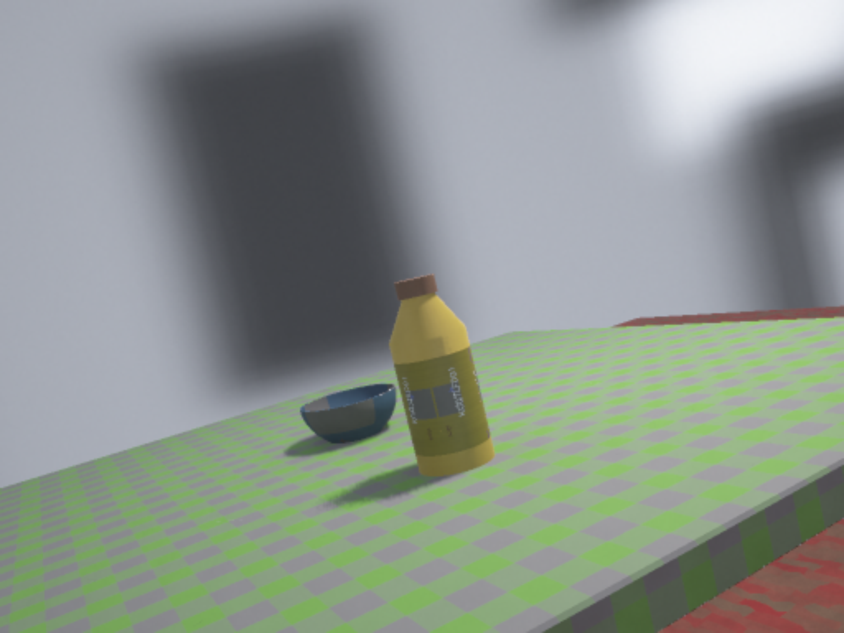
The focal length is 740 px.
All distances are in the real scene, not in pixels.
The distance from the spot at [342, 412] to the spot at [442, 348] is 19.5 cm.
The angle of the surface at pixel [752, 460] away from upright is 90 degrees.
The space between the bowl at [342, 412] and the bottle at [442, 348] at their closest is 12.2 cm.
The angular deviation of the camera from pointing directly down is 86 degrees.
